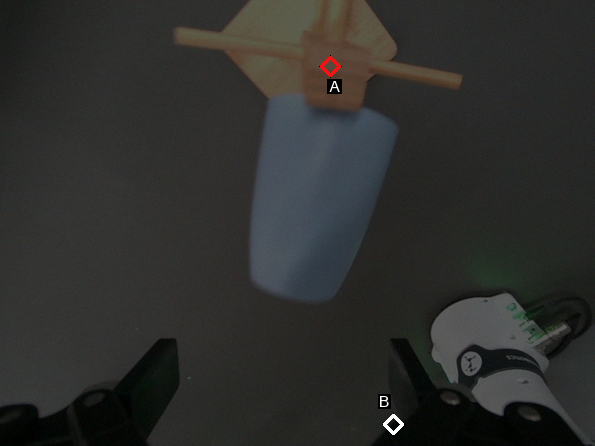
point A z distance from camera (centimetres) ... 15.4
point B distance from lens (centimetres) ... 8.8
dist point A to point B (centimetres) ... 13.5
